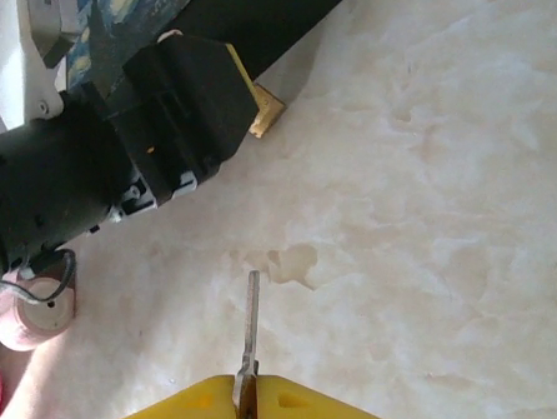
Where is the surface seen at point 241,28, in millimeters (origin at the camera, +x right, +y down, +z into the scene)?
(-26, -125, 341)

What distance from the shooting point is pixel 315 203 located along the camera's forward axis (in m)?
0.31

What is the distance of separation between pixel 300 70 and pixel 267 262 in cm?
13.9

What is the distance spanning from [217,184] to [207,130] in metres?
0.16

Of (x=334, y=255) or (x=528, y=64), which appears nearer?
(x=528, y=64)

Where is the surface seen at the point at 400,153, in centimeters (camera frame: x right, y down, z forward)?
(6.8, -3.1, 28.2)

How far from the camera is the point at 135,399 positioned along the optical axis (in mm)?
367

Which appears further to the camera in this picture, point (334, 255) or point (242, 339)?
point (242, 339)

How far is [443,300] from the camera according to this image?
0.24 metres

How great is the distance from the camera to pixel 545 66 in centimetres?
24.5

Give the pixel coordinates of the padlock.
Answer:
(265, 108)

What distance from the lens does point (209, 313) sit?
343 mm

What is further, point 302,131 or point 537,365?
point 302,131

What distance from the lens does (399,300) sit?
25.6cm

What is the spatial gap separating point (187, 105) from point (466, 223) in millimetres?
145

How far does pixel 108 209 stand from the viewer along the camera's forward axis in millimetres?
224

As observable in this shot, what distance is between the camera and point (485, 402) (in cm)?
21.8

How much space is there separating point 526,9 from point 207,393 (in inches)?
10.26
